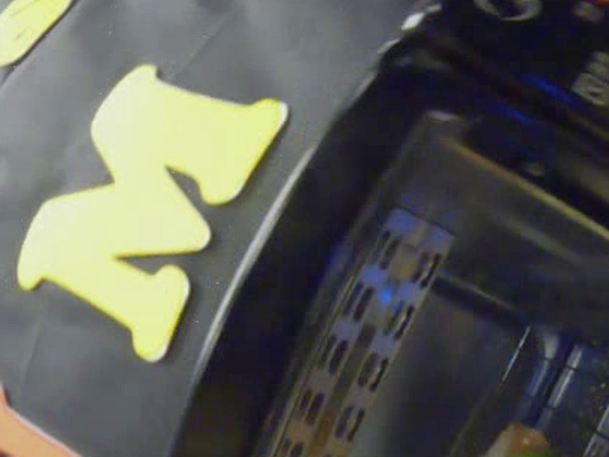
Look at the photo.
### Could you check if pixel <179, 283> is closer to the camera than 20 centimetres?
No

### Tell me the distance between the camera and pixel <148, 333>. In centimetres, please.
53.7 centimetres

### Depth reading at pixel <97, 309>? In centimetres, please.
56.0 centimetres

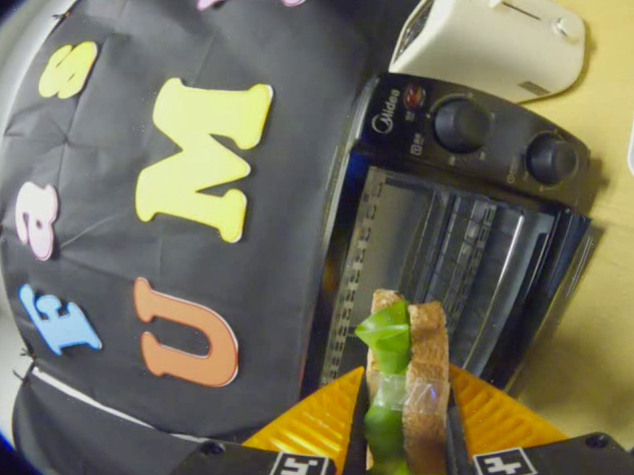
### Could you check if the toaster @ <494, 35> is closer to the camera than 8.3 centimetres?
No

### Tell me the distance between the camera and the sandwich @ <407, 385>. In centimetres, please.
9.8 centimetres

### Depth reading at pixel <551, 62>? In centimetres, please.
18.1 centimetres

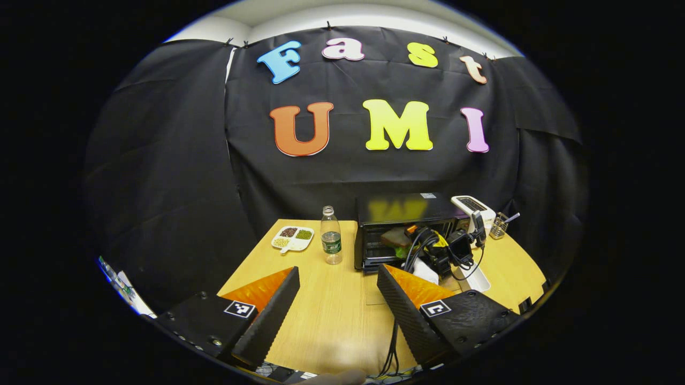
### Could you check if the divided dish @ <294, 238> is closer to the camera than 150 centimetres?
Yes

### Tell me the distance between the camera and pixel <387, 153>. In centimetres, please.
76.1 centimetres

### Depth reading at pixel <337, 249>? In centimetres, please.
47.4 centimetres

